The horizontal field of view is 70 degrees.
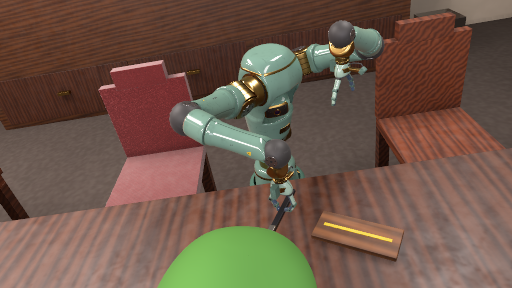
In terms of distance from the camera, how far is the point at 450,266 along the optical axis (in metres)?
0.861

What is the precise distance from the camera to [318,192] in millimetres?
1147

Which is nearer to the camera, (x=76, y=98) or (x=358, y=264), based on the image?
(x=358, y=264)

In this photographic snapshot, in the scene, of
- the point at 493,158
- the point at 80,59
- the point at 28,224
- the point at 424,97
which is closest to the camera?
the point at 493,158

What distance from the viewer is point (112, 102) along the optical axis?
6.172ft

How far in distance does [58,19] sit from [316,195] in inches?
123.98

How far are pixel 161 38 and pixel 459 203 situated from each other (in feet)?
9.831

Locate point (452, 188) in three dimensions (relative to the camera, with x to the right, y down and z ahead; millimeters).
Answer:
(572, 130, 1071)

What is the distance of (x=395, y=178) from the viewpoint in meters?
1.145

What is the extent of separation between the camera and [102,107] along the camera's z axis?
3724mm

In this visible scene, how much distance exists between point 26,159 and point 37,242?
2491 millimetres

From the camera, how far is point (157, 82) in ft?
5.998

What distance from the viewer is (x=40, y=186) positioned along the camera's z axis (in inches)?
112.14

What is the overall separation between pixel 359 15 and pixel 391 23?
1.015ft

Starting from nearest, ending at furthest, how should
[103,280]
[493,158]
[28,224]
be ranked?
1. [103,280]
2. [493,158]
3. [28,224]

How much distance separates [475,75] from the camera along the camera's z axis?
127.79 inches

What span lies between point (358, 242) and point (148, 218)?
2.119ft

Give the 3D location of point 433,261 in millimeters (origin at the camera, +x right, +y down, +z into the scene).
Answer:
(424, 281, 879)

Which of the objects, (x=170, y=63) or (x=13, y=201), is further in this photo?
(x=170, y=63)

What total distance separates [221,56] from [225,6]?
0.453 metres

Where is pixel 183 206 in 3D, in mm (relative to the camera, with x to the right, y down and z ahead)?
(-235, 203, 1192)

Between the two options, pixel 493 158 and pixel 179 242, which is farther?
pixel 493 158

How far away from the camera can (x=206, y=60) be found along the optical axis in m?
3.498
